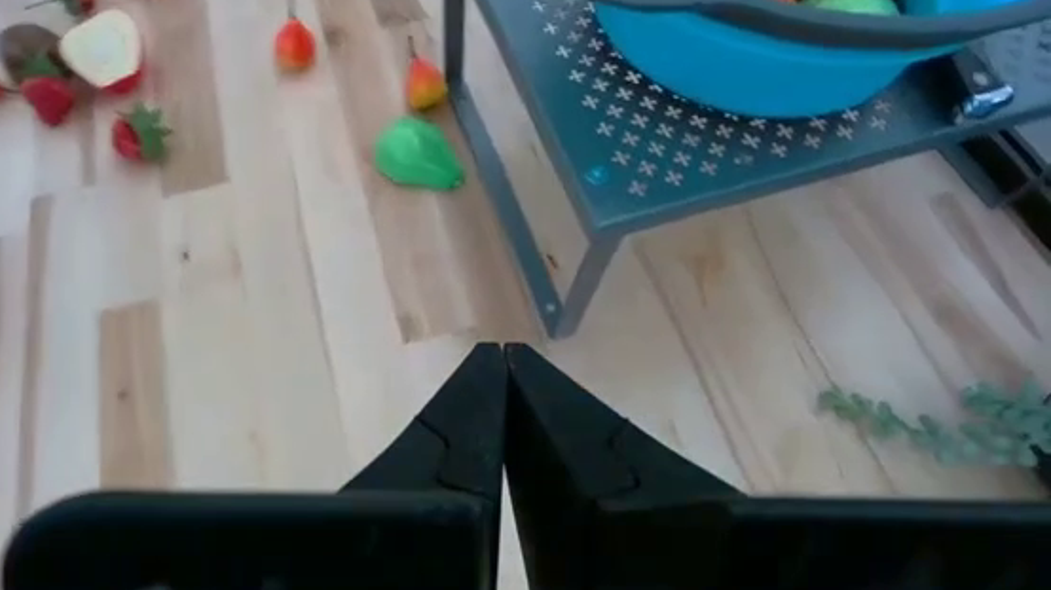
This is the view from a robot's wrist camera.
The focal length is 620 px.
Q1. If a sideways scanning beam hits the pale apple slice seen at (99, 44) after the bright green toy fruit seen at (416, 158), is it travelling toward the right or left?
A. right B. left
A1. B

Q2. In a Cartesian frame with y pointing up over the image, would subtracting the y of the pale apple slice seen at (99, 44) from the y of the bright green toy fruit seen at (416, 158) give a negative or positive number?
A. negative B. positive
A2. A

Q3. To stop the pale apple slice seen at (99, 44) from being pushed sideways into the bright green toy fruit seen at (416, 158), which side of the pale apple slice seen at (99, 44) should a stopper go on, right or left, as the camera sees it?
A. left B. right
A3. B

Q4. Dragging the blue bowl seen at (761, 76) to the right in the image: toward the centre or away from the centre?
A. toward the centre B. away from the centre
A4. B

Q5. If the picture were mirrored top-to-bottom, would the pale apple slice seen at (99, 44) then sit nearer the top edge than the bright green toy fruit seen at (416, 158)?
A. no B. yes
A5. A

